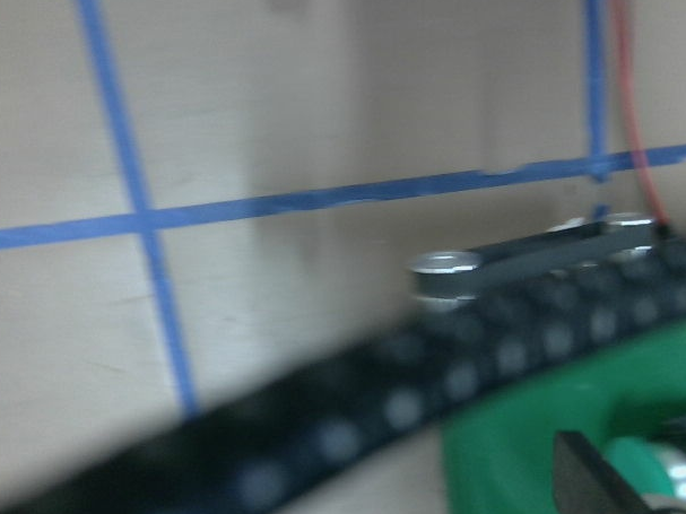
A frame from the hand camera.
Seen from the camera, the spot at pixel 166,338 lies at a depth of 0.283 m.
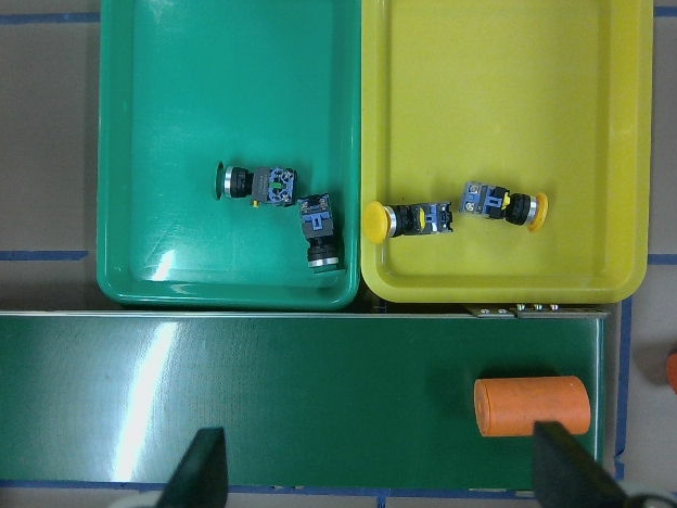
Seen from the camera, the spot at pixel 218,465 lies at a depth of 0.139 m.
